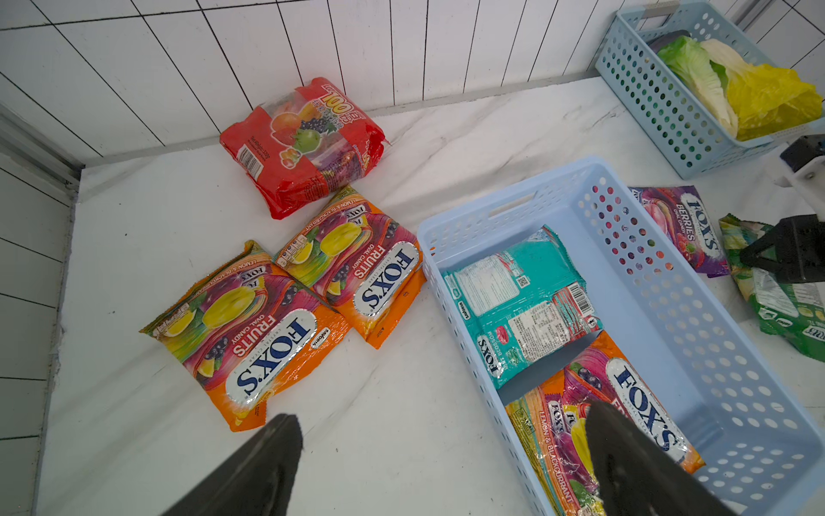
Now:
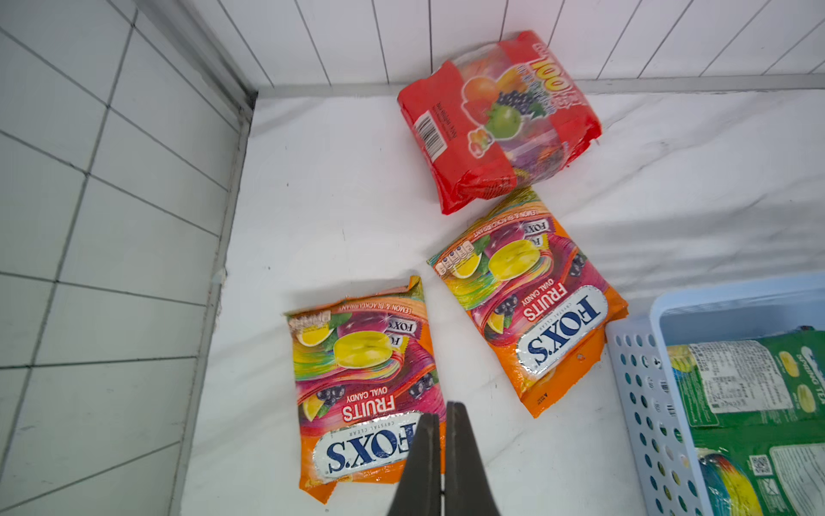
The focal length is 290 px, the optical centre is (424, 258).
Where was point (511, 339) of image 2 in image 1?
[347, 296]
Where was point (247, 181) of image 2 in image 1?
[82, 243]
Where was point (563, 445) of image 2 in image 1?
[411, 366]
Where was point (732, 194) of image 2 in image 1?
[492, 160]
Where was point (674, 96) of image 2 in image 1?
[443, 107]
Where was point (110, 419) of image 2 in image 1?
out of view
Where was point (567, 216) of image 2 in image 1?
[384, 201]
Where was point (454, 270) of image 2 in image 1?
[293, 259]
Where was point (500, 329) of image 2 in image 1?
[338, 292]
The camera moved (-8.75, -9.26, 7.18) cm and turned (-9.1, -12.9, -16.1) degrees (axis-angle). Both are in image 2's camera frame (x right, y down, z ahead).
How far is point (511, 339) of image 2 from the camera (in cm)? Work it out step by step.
Match in image 1: (347, 296)
Lens distortion: small
With the camera's turn undone = (347, 296) rotated by (9.1, 12.9, 16.1) degrees = (413, 237)
Disparity in y = 237 - 339 = -102 px
Pixels from centre = 237 - 258 = -21 px
Depth = (focal length * move down - pixels from centre * move ahead) / disparity = (290 * (-9.26) - (-21) * 7.18) / (-102) = (-2685.4 - (-150.78)) / (-102) = -2534.62 / (-102) = 24.8 cm
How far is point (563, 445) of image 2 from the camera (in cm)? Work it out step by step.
Match in image 1: (411, 366)
Lens distortion: small, but non-square pixels can throw off triangulation
Depth: about 25.5 cm
